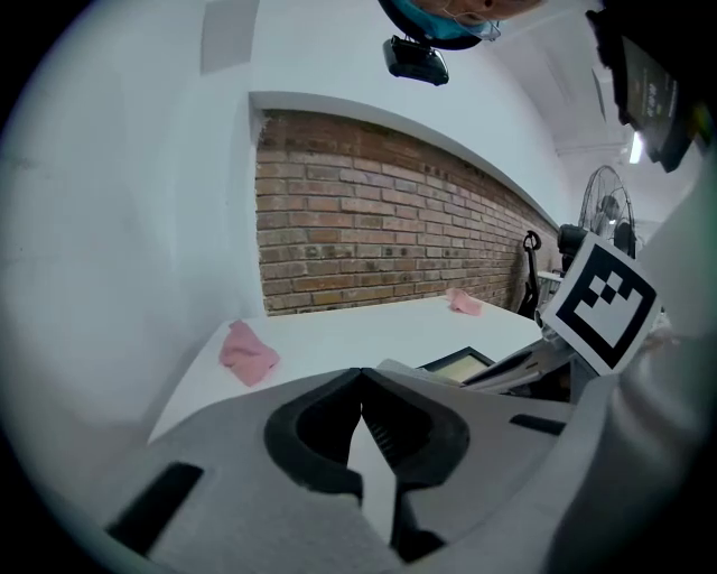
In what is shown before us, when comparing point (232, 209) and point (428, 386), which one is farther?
point (232, 209)

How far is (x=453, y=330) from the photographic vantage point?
34.8cm

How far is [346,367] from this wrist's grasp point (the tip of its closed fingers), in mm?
153

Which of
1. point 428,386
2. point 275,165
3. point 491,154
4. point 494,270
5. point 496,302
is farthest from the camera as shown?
point 496,302

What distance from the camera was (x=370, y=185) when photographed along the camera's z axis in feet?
2.02

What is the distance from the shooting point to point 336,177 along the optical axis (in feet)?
1.84

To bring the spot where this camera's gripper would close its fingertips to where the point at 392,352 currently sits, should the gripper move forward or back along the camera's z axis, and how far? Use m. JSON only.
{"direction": "forward", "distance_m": 0.169}

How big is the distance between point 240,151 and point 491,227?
1395 millimetres

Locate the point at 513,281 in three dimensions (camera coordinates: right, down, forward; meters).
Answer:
(1.448, -0.050, 1.275)

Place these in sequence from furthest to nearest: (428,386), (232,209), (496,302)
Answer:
(496,302) > (232,209) > (428,386)

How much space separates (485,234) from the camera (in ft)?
3.13

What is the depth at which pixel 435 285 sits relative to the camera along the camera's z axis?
2.819 ft

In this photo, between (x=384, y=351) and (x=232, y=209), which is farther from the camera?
(x=232, y=209)

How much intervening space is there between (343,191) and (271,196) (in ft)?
0.85

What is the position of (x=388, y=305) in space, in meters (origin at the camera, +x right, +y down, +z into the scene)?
(0.083, 0.054, 0.496)

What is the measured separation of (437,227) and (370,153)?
0.47 metres

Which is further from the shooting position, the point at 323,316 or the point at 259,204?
the point at 259,204

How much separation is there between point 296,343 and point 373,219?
549 mm

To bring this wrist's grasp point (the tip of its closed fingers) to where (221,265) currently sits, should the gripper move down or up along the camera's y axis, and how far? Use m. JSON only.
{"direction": "up", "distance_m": 0.105}

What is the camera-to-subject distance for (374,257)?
0.69 meters

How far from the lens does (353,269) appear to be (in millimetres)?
669

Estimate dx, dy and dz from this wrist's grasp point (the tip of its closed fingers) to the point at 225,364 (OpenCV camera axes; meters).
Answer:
(-0.217, 0.067, 0.099)

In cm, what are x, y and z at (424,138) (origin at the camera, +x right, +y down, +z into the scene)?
(28.0, -65.4, 57.5)

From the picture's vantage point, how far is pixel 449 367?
0.735 ft

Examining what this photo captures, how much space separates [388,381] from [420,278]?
78.4cm

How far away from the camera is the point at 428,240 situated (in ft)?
2.55

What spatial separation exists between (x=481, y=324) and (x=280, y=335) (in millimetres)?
467
